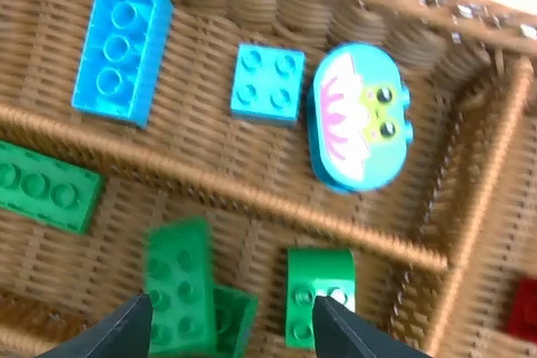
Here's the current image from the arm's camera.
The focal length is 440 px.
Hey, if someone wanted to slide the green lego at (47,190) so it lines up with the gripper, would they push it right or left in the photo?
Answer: Right
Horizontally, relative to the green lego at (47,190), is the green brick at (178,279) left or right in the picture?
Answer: Right
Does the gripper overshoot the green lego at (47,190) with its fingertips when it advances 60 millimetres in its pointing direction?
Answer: No
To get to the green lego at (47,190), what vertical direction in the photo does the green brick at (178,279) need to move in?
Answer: Up
